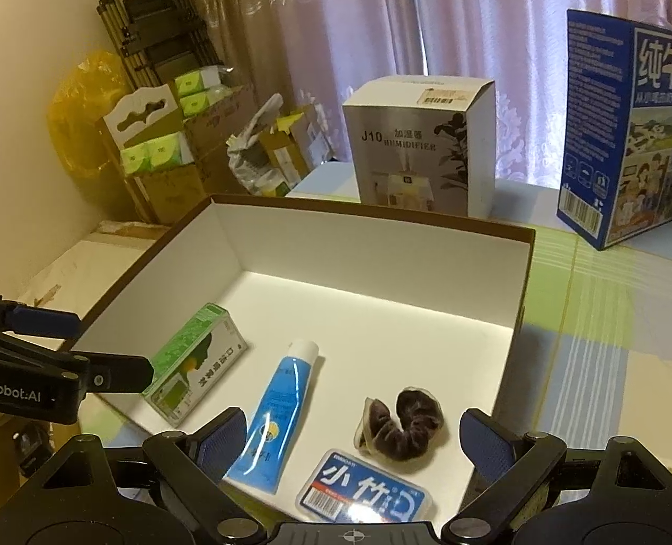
From the camera's viewpoint, is point x=595, y=201 closer in than point x=268, y=420? no
which is nearer, point x=38, y=254 or point x=299, y=139
Tell me briefly. Point x=299, y=139 is closer.
Compare the depth of point x=72, y=406 and point x=503, y=25; which is closer to the camera? Tell me briefly. Closer: point x=72, y=406
What's the range from the camera to point x=121, y=125? Tell me briefly. Estimated at 120.1 cm.
